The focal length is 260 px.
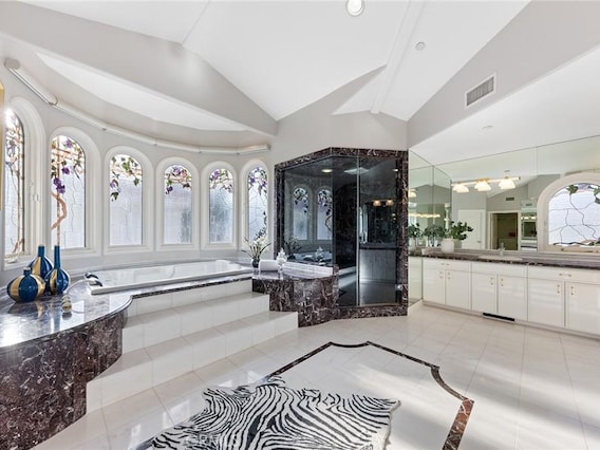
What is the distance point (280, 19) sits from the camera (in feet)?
9.04

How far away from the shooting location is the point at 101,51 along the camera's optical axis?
8.45 feet

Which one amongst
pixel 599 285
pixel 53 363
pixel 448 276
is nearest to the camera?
pixel 53 363

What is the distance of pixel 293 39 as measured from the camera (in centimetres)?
295

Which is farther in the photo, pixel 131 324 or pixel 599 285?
pixel 599 285

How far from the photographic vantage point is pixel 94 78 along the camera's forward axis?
324 cm

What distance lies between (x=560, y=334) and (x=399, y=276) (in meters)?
1.92

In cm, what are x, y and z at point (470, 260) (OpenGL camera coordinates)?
(254, -52, -369)

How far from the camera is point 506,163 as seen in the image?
3807 millimetres

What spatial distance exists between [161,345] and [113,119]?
11.0 ft

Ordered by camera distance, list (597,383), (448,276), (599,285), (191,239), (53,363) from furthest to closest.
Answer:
(191,239), (448,276), (599,285), (597,383), (53,363)

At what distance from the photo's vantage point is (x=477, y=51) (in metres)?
2.59

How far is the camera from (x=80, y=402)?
1747mm

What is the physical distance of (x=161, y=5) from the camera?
267cm

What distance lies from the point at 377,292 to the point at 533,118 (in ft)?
9.25

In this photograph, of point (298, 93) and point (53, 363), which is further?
point (298, 93)

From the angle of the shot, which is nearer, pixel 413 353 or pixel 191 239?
pixel 413 353

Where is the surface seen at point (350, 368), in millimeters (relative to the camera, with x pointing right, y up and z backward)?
(466, -1306, -2321)

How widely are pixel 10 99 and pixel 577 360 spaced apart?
19.3 ft

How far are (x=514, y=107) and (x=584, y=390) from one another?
252 centimetres

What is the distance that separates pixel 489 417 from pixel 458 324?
6.21 ft

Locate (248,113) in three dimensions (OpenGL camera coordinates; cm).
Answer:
(-79, 174, -403)

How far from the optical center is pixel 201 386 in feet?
6.86
